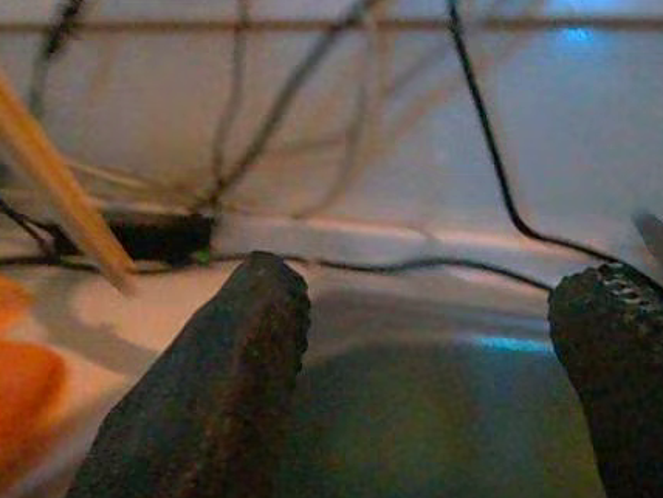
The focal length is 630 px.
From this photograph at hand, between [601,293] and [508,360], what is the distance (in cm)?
31.4

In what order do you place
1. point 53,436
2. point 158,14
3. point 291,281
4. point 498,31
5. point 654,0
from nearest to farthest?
point 291,281 < point 53,436 < point 654,0 < point 498,31 < point 158,14

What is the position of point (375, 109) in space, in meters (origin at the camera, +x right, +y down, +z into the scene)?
(0.035, -0.108, 0.478)

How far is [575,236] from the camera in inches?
17.28

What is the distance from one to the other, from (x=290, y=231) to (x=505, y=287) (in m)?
0.189

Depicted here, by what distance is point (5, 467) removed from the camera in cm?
26.4

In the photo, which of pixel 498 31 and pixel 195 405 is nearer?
pixel 195 405

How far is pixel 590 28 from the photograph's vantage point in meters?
0.403

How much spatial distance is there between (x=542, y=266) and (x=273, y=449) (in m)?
0.410

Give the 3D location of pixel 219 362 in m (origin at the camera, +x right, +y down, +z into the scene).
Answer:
(-0.012, 0.013, 0.071)

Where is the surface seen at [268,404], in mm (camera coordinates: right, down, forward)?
(-7, 18, 75)

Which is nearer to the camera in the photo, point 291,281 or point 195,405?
point 195,405

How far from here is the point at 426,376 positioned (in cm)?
39.6

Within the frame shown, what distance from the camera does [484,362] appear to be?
0.390 metres

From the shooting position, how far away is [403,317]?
421 millimetres

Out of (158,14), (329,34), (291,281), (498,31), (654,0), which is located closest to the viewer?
(291,281)

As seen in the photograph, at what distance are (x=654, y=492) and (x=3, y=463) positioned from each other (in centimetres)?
26.3

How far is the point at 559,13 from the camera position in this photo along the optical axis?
40.3 cm

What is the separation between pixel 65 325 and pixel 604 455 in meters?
0.394

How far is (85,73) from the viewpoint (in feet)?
1.951

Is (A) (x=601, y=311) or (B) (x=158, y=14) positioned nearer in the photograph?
(A) (x=601, y=311)

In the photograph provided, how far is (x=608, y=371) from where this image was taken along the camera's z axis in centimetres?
8.0

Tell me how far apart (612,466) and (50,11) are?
0.636 metres
